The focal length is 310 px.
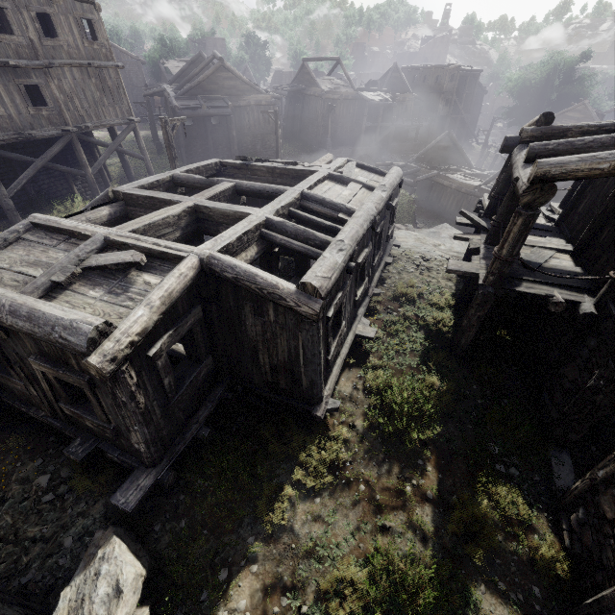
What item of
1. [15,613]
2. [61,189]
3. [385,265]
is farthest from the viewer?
[61,189]

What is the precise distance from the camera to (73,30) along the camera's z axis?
53.1 ft

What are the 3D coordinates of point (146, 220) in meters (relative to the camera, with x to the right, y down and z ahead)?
(-3.60, -1.95, 6.89)

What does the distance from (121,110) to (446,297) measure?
880 inches

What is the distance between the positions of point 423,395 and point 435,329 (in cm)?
320

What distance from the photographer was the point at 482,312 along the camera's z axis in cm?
766

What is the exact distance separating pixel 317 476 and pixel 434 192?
1176 inches

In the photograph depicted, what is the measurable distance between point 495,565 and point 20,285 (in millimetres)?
9387

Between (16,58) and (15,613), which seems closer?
(15,613)

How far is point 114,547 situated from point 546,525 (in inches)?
278

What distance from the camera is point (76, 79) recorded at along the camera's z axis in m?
16.7

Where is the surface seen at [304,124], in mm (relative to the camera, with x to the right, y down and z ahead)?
(-447, -24352, 40906)

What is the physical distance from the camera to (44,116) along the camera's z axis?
51.6 ft

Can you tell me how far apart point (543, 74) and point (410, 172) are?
31756mm

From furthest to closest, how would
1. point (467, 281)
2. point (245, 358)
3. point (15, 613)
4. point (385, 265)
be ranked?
point (385, 265) > point (467, 281) > point (245, 358) > point (15, 613)

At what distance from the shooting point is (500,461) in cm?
637

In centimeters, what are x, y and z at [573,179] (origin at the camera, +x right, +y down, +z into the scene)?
(478, -231, 554)

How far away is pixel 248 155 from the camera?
31453 millimetres

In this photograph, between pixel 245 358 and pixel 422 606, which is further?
pixel 245 358

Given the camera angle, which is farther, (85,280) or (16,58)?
(16,58)

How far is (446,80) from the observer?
42.1 meters

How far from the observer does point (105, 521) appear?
5.44 meters

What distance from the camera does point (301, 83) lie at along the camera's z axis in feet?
131
